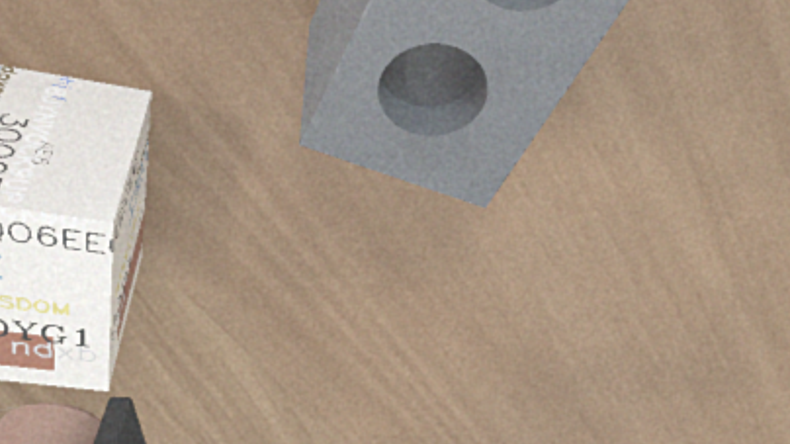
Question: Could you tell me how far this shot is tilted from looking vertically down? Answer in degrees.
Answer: 42

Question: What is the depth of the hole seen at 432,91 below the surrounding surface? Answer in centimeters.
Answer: 0.9

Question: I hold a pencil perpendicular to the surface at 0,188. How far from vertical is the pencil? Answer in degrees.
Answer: 90

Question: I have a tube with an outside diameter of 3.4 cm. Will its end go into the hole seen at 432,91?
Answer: no

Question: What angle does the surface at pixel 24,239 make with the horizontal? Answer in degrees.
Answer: 0

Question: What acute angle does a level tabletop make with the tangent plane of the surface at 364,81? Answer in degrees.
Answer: 0

